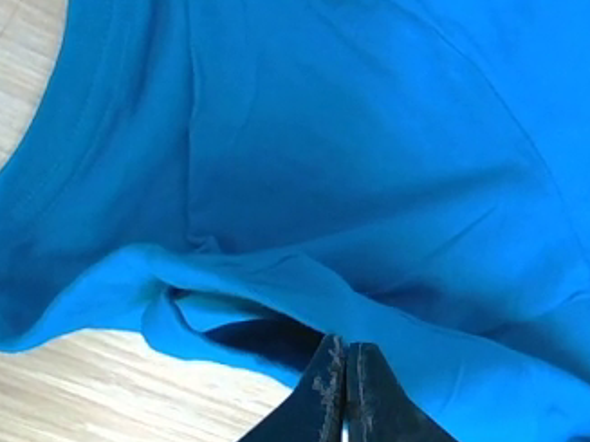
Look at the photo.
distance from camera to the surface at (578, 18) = 10 inches.
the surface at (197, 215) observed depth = 11 inches.
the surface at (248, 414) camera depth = 12 inches.
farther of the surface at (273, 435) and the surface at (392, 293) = The surface at (392, 293).
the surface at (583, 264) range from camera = 11 inches.
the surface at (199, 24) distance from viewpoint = 10 inches.
